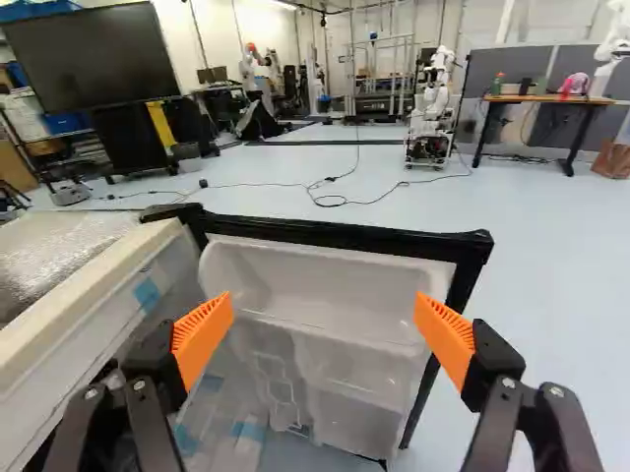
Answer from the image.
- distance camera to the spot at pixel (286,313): 416 mm
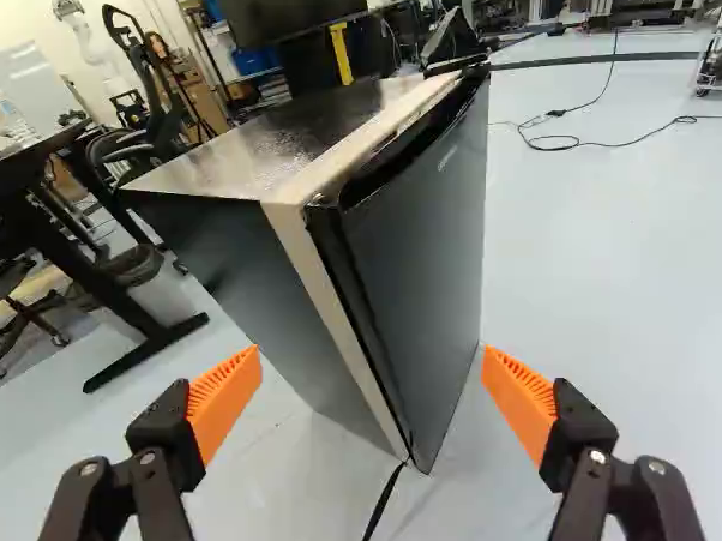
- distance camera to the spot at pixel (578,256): 1155 mm
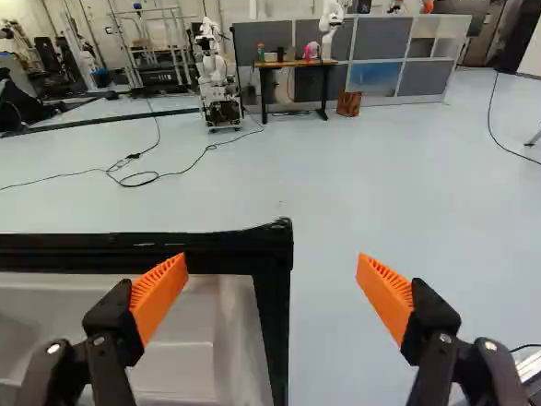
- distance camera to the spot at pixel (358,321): 893 mm
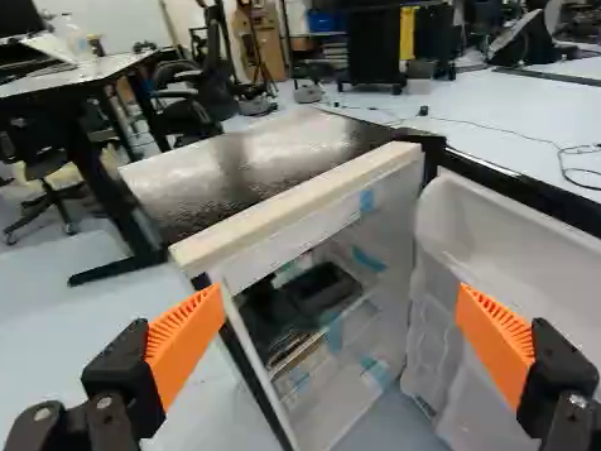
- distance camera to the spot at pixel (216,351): 1151 mm
